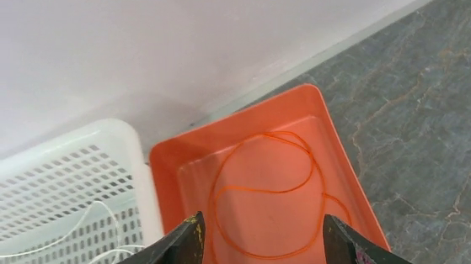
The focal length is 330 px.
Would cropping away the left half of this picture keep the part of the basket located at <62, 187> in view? no
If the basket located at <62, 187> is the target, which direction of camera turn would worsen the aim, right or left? right
